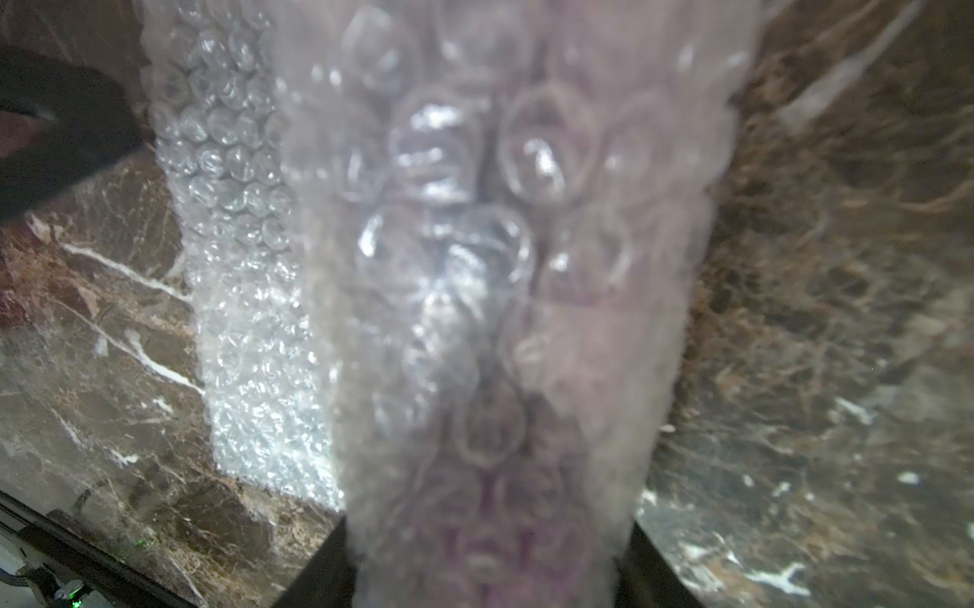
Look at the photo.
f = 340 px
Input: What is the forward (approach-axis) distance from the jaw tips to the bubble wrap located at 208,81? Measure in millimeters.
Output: Still 59 millimeters.
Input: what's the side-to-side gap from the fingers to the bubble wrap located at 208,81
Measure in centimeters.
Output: Something like 9 centimeters to the left.
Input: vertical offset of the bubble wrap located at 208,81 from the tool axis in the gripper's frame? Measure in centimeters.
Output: It's 10 centimeters up in the gripper's frame.
